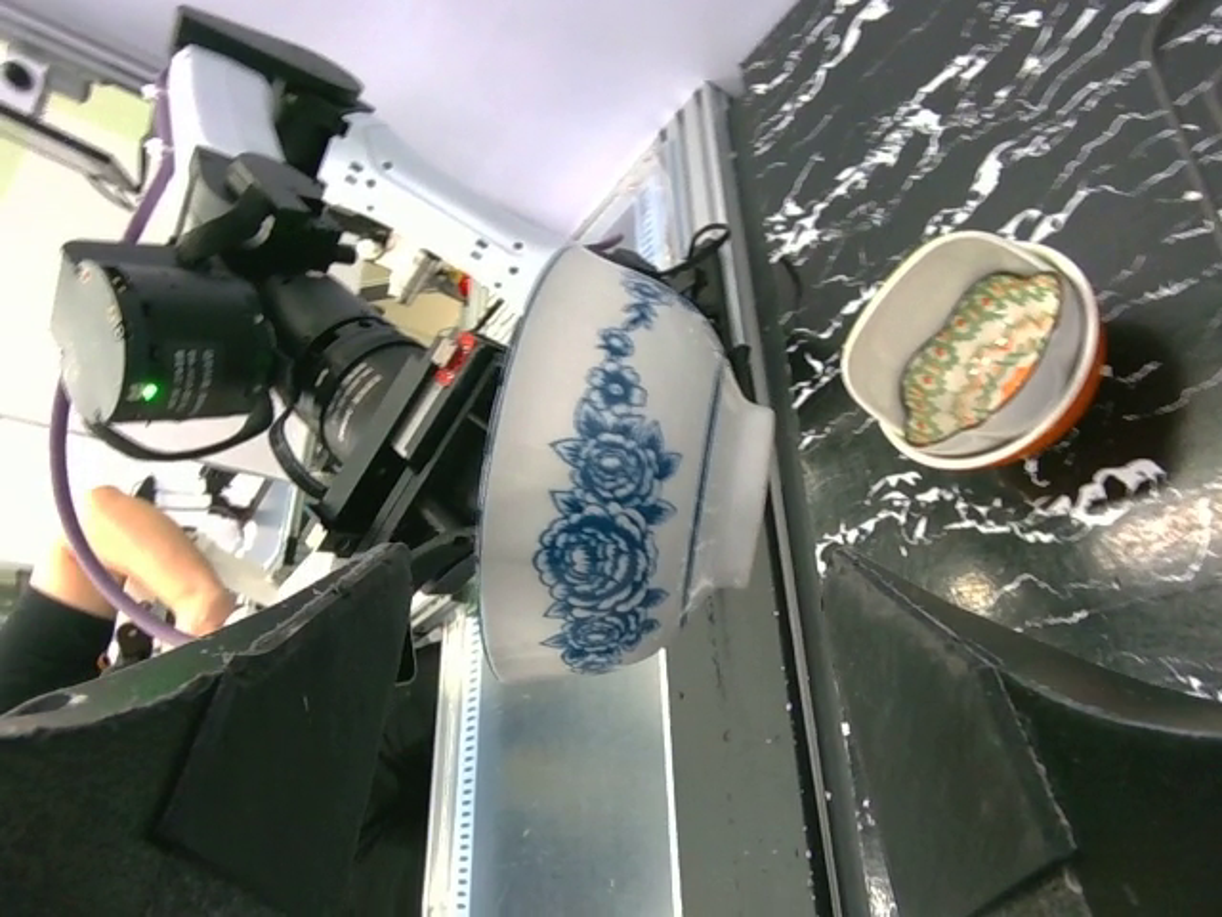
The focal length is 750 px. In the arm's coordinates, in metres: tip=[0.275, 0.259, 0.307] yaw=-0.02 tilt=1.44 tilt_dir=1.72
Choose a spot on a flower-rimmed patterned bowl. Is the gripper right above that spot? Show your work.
Flower-rimmed patterned bowl: at (631, 449)
Where the gripper would land: (645, 573)
Error right in the image ~ 0.009 m
Error up in the image ~ 0.022 m
Image right, in the arm's axes = (cos(yaw), sin(yaw)) = (cos(-0.02), sin(-0.02)) = (1.000, -0.020)
Image up, in the arm's axes = (-sin(yaw), cos(yaw)) = (0.020, 1.000)
Move = error right * image right + error up * image up = 0.009 * (1.000, -0.020) + 0.022 * (0.020, 1.000) = (0.009, 0.022) m
Goal = tip + move = (0.275, 0.259) + (0.009, 0.022) = (0.284, 0.281) m
Length of the move = sqrt(0.009**2 + 0.022**2) = 0.024 m
Lined up (within 0.02 m)? 0.024 >= 0.02, so no
